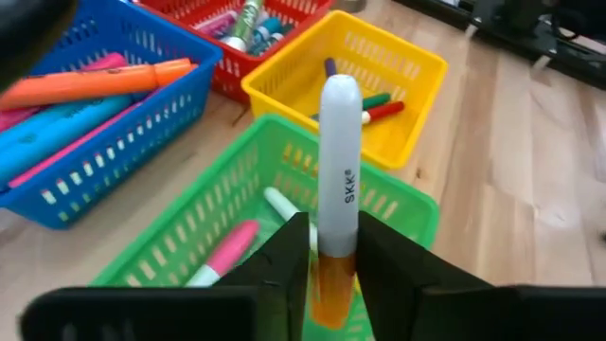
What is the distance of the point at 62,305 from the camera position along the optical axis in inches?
1.37

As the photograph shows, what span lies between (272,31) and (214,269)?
250 millimetres

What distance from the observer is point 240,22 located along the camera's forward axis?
0.274 m

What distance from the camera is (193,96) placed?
21.0cm

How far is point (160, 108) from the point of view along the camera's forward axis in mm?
183

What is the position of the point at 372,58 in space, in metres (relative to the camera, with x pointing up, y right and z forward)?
(0.109, 0.064, 0.288)

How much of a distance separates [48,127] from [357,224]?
19.8 cm

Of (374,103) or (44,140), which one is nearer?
(44,140)

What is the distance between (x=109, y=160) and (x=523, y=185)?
32.7 centimetres

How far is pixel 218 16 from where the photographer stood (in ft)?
0.989

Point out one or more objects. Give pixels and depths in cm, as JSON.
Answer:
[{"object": "orange-capped white marker", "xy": [338, 190], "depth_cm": 8.5}]

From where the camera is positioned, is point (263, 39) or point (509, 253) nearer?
point (509, 253)

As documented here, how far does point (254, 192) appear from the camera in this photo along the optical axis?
205 mm

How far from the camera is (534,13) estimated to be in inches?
16.15

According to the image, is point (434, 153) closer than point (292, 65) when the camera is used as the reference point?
No

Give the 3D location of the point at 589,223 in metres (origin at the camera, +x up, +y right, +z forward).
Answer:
(-0.043, 0.248, 0.265)

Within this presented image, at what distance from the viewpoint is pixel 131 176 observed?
0.665 feet

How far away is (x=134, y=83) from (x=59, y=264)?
0.117m
